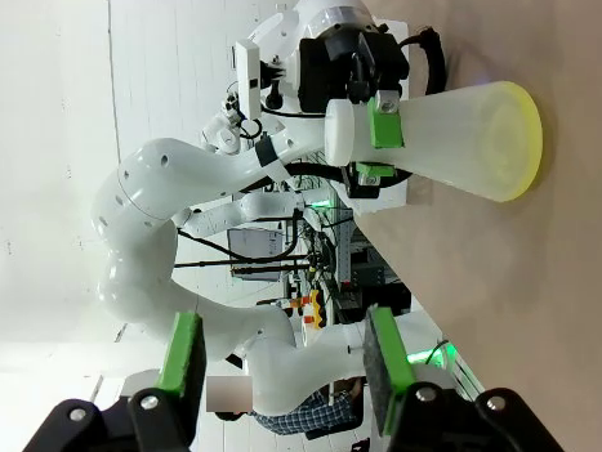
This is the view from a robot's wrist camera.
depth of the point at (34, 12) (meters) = 3.41
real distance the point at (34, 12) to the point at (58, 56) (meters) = 0.50
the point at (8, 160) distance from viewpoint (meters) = 3.75
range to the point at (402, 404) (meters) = 0.10
